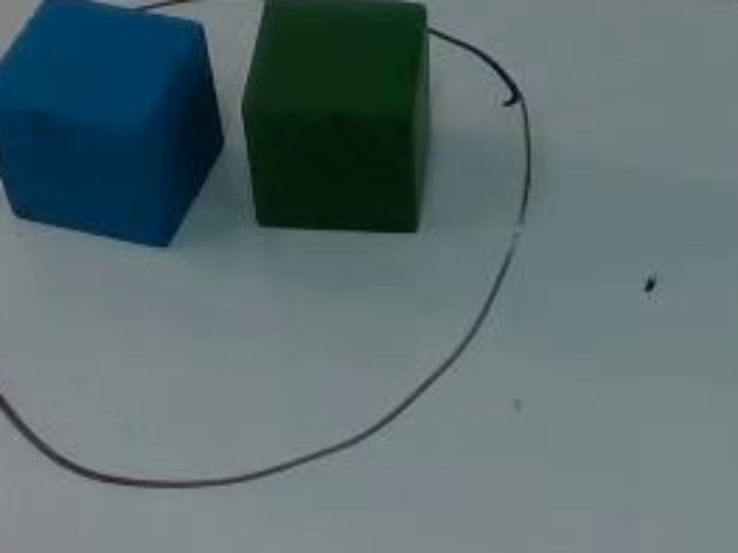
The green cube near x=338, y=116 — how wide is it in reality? 5.2 cm
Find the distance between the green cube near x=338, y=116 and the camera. 47.4 cm
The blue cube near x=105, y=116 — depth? 47.5 cm
